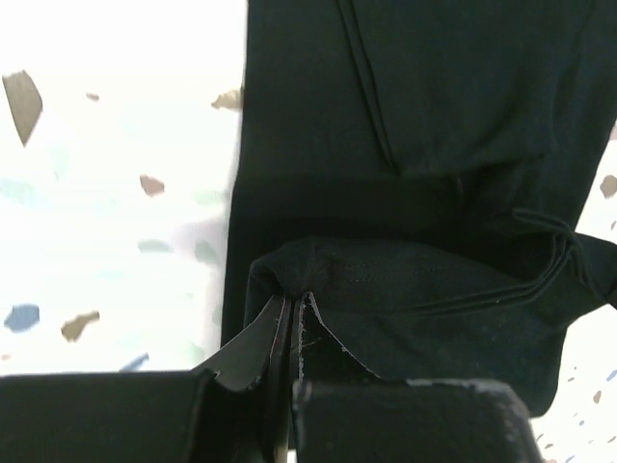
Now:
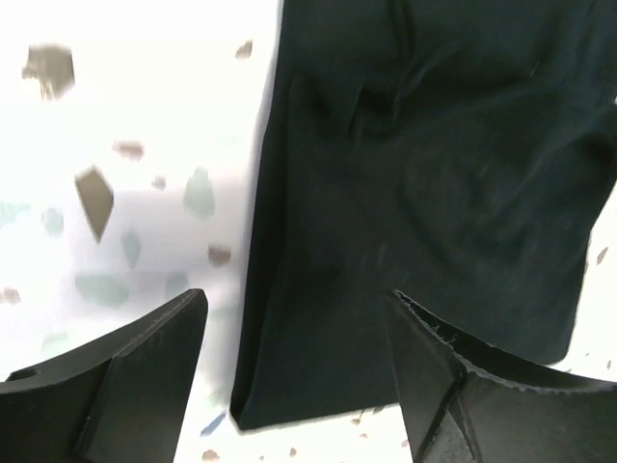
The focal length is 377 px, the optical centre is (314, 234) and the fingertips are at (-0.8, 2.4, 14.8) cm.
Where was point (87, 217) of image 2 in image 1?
[14, 115]
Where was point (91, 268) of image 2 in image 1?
[13, 169]
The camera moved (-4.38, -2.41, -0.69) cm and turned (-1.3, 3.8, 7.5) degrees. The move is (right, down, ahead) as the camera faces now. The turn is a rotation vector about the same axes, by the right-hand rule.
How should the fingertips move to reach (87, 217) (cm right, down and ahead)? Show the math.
Same point in image 1: (14, 115)
Lens distortion: small
Corrected for the turn = (14, 115) rotated by (1.3, -3.8, -7.5) degrees = (-46, 143)
Shift in x = -46 - 87 = -133 px
Pixels from centre = -46 - 314 = -360 px
Depth = (focal length * move right - pixels from centre * move ahead) / shift = (377 * (-4.38) - (-360) * (-0.69)) / (-133) = (-1651.26 - 248.4) / (-133) = -1899.66 / (-133) = 14.3 cm
Right of the camera = (x - centre x) * depth / focal length = (87 - 314) * 14.3 / 377 = -8.6 cm
Down from the camera = (y - centre y) * depth / focal length = (217 - 234) * 14.3 / 377 = -0.6 cm
Offset = (right, down, depth) - fingertips = (-8.6, -0.6, 14.3) - (-0.8, 2.4, 14.8) = (-7.8, -3.0, -0.5) cm
If I closed now, would that point be between the fingertips? no
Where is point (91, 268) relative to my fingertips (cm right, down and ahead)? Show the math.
Same point in image 1: (13, 169)
Lens distortion: small
Corrected for the turn = (13, 169) rotated by (1.3, -3.8, -7.5) degrees = (-38, 200)
Shift in x = -38 - 91 = -129 px
Pixels from centre = -38 - 314 = -352 px
Depth = (focal length * move right - pixels from centre * move ahead) / shift = (377 * (-4.38) - (-352) * (-0.69)) / (-129) = (-1651.26 - 242.88) / (-129) = -1894.14 / (-129) = 14.7 cm
Right of the camera = (x - centre x) * depth / focal length = (91 - 314) * 14.7 / 377 = -8.7 cm
Down from the camera = (y - centre y) * depth / focal length = (268 - 234) * 14.7 / 377 = 1.3 cm
Offset = (right, down, depth) - fingertips = (-8.7, 1.3, 14.7) - (-0.8, 2.4, 14.8) = (-7.9, -1.1, -0.1) cm
If I closed now, would that point be between the fingertips? no
